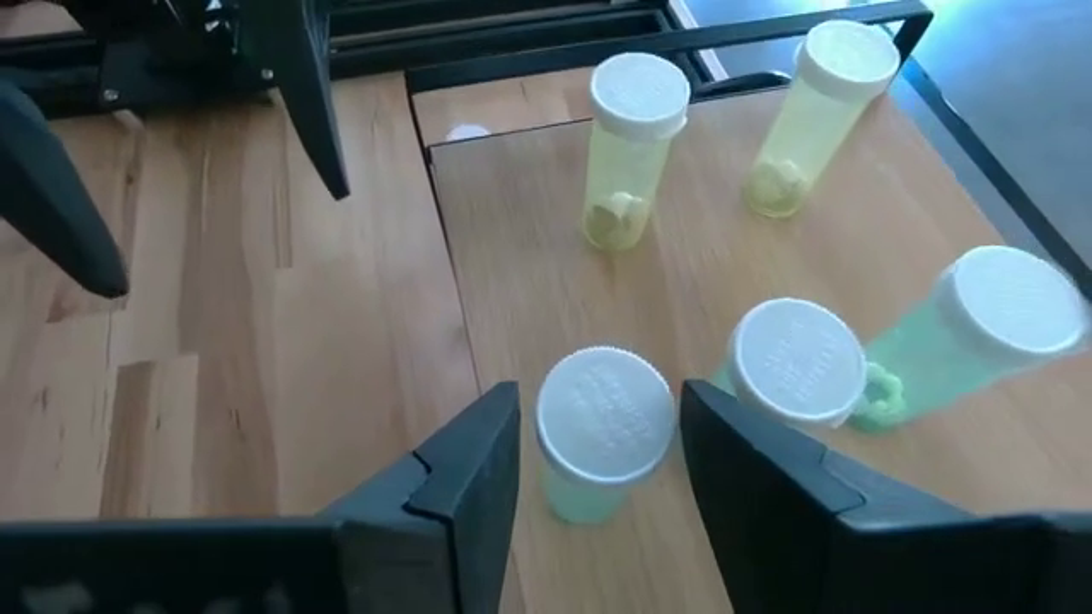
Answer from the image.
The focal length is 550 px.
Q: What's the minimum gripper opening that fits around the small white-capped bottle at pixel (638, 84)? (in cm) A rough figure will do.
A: around 2 centimeters
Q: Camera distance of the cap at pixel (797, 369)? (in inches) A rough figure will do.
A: around 4 inches
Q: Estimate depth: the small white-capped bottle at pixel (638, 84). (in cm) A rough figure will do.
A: around 15 centimeters
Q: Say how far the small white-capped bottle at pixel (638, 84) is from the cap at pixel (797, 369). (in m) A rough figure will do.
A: around 0.09 meters
